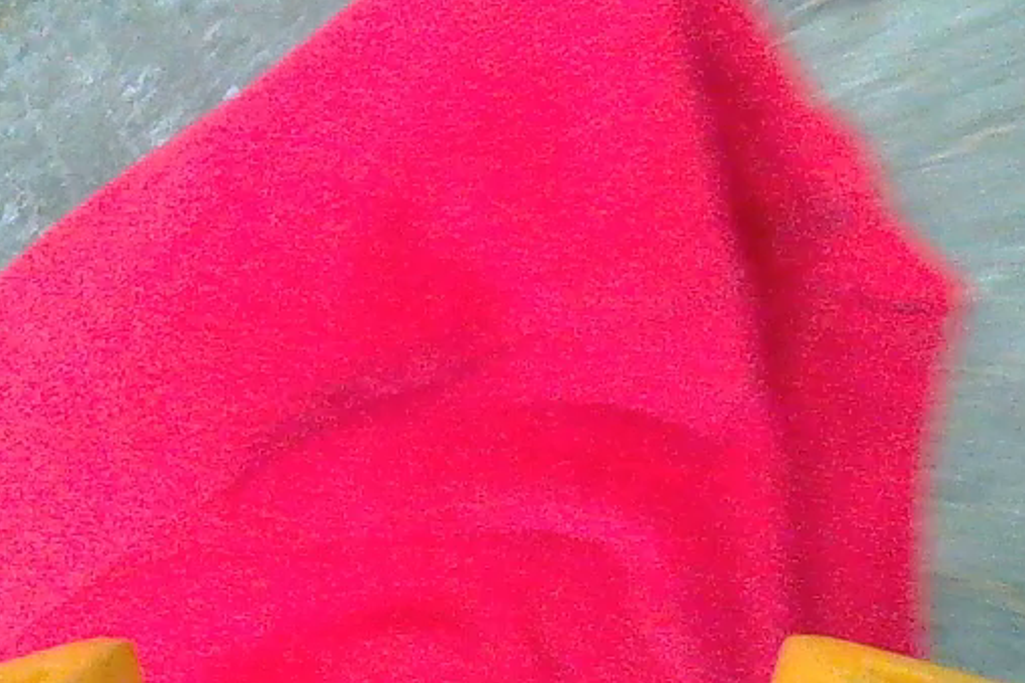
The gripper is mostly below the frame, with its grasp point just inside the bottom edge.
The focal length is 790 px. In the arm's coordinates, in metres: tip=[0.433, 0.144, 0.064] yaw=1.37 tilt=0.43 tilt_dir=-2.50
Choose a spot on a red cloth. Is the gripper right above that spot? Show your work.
Red cloth: at (459, 403)
Spot straight below the gripper: (540, 541)
Error right in the image ≈ -0.015 m
Error up in the image ≈ 0.023 m
Image right, in the arm's axes = (cos(yaw), sin(yaw)) = (cos(1.37), sin(1.37)) = (0.199, 0.980)
Image up, in the arm's axes = (-sin(yaw), cos(yaw)) = (-0.980, 0.199)
Move = error right · image right + error up · image up = -0.015 · (0.199, 0.980) + 0.023 · (-0.980, 0.199) = (-0.026, -0.010) m
New position = tip + move = (0.433, 0.144) + (-0.026, -0.010) = (0.407, 0.134) m
Distance to move = √((-0.026)² + (-0.010)²) = 0.028 m
Lined up (within 0.02 m)? 0.028 ≥ 0.02, so no
